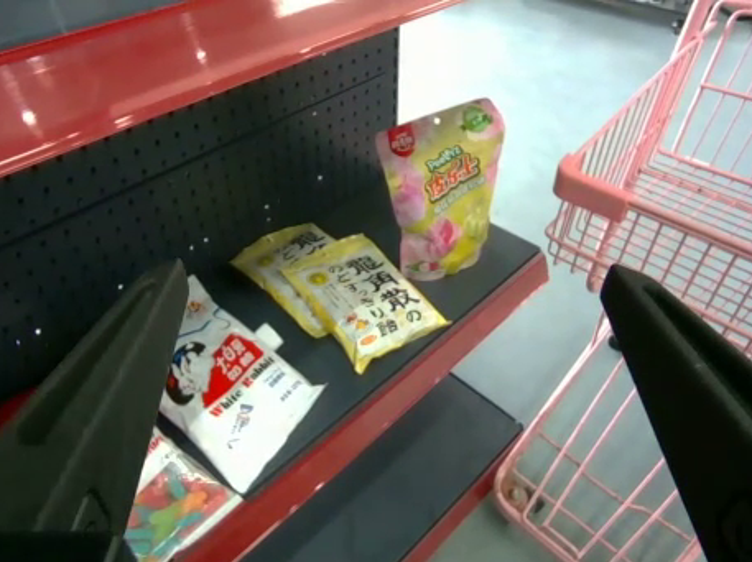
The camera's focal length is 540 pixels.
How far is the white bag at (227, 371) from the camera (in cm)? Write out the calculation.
Actual span ≈ 11.6 cm
Edge pixels: (180, 426), (257, 338)
Apparent span = sqrt((257 - 180)^2 + (426 - 338)^2) = 117 px
Depth = focal length * actual span / apparent span = 540 * 11.6 / 117 = 53.5 cm
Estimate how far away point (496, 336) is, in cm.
120.8
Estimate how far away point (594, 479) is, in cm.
95.3
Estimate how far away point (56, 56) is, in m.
0.209
